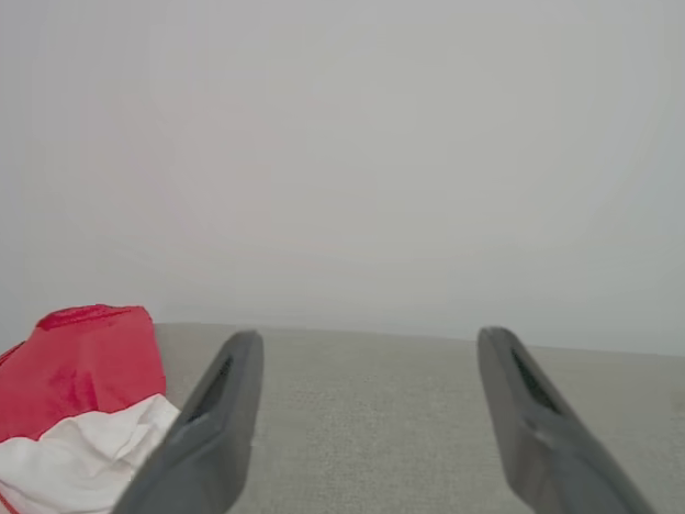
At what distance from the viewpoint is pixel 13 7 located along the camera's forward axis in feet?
1.940

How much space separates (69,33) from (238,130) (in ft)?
0.676

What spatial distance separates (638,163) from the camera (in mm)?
588

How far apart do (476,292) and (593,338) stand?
6.42 inches

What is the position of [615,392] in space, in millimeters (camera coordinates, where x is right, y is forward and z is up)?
(219, 415, -110)

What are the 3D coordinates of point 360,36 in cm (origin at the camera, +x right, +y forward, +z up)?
(2.0, 57.0, 23.2)

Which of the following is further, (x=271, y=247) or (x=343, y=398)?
(x=271, y=247)

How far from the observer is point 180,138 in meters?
0.623

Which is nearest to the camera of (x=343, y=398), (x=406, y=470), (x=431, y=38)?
(x=406, y=470)

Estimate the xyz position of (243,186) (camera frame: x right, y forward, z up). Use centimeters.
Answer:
(-11.4, 63.5, 8.1)

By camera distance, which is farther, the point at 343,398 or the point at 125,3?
the point at 125,3

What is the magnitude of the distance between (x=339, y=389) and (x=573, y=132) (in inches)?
15.28

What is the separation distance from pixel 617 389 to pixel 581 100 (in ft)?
1.050

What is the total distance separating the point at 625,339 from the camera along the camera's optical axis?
65.6 centimetres

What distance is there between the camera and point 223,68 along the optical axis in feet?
1.944

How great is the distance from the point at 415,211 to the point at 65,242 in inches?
17.00

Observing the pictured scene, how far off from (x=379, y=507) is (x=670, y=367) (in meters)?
0.311

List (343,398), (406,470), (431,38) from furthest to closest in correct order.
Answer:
(431,38) > (343,398) > (406,470)

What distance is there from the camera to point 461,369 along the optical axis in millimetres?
449

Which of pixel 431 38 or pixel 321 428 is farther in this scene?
pixel 431 38

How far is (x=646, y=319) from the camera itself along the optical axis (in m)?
0.646

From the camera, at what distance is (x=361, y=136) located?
60.3 centimetres

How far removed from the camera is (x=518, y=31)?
21.87 inches
